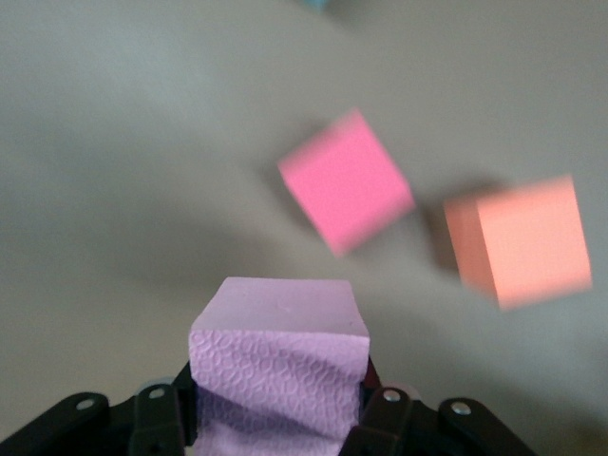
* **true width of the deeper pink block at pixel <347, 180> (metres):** 0.061
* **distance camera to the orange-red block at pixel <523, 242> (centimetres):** 21.8
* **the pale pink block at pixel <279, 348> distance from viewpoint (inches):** 4.6
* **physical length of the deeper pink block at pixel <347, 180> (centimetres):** 8.8
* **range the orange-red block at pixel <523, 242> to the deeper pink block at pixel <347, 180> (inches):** 4.4
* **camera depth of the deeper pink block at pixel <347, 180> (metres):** 0.224
